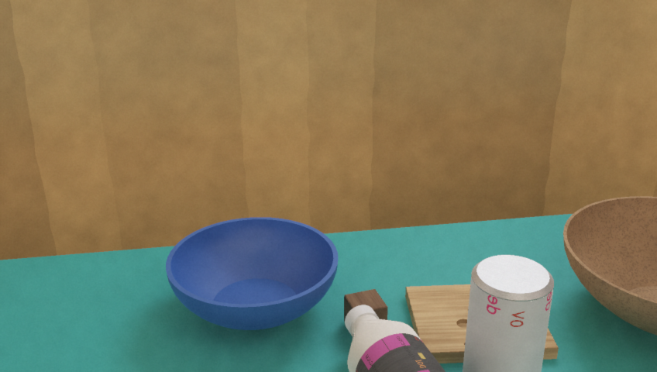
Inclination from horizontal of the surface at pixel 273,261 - 41°
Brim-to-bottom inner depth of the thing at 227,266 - 53 mm
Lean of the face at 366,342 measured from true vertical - 51°
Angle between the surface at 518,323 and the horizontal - 90°
